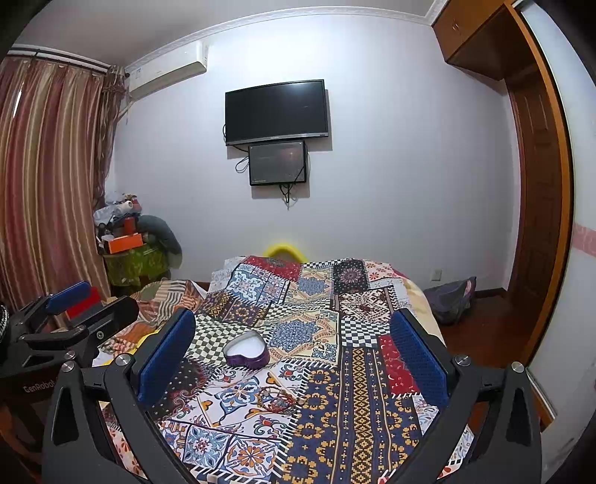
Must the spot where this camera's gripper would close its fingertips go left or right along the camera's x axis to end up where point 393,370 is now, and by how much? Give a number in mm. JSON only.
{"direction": "right", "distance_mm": 198}

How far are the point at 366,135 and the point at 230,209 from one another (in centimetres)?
112.9

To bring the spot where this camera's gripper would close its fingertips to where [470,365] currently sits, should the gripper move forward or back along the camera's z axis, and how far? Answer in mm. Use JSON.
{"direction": "back", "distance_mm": 70}

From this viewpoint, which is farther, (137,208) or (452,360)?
(137,208)

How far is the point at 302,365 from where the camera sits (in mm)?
406

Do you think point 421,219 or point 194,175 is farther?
point 194,175

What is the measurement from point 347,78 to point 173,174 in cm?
156.1

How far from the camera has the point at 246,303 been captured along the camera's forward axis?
74.9 cm

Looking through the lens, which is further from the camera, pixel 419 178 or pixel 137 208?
pixel 137 208

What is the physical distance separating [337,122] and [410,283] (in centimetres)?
118.9

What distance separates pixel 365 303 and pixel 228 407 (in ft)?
1.881

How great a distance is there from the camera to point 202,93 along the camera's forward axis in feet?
4.842

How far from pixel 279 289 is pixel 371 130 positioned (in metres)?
1.258

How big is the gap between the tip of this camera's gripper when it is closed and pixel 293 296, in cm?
72.1

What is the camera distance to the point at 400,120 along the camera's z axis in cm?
132.7

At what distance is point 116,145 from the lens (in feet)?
5.561

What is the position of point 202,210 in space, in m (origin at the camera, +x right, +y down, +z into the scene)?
(-0.690, -0.283, 1.720)

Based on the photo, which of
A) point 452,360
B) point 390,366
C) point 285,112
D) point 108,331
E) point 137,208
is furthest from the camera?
point 137,208

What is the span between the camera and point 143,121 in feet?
5.262

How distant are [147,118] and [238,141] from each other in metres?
1.062

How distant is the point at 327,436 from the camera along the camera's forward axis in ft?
0.717

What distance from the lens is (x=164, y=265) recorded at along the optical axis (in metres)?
1.783

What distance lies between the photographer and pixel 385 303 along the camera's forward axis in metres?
0.714

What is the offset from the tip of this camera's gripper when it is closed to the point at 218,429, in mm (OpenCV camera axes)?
(-98, 211, 98)

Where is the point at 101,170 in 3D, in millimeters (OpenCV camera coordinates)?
(-1811, -731, 1575)

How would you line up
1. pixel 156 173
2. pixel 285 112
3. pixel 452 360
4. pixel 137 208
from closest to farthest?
pixel 452 360 → pixel 285 112 → pixel 137 208 → pixel 156 173

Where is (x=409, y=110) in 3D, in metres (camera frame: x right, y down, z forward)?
(0.864, -0.982, 1.293)
